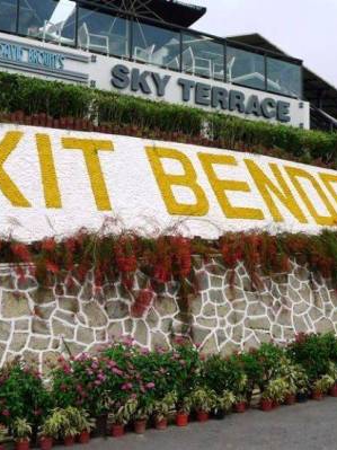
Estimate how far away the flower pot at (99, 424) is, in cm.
694.9
